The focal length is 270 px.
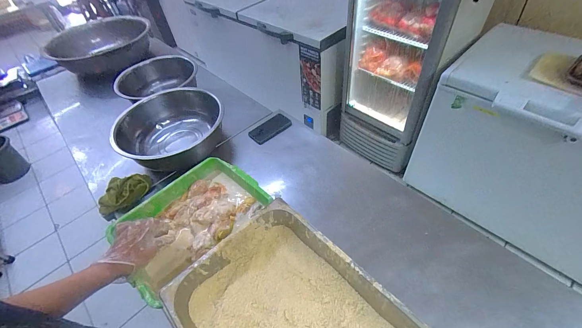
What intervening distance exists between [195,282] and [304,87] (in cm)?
152.3

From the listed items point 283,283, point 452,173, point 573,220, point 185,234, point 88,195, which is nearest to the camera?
point 283,283

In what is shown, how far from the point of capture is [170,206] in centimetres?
73.8

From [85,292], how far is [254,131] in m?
0.70

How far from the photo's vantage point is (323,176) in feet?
2.88

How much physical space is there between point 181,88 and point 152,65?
0.30 m

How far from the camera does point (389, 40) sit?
4.682 ft

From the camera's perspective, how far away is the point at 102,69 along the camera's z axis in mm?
1460

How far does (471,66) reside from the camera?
119.6cm

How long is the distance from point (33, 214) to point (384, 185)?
8.311 ft

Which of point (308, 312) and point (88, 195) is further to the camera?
point (88, 195)

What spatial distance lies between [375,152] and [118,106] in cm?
153.5

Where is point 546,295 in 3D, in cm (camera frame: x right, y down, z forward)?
(56.8, 29.3, 59.4)

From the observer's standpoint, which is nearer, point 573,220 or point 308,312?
point 308,312

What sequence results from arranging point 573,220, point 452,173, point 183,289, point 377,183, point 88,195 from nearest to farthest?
point 183,289 → point 377,183 → point 573,220 → point 452,173 → point 88,195

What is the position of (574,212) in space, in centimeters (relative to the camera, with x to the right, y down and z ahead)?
(119.0, 20.3, 111.9)

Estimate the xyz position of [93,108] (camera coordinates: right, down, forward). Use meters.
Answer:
(-1.001, -0.279, 1.350)

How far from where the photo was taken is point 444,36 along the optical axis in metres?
1.16

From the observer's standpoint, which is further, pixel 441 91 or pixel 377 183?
pixel 441 91

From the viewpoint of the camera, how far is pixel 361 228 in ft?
2.47

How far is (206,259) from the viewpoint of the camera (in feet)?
1.85

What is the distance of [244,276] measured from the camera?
1.985 feet

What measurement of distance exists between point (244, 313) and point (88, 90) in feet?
4.63
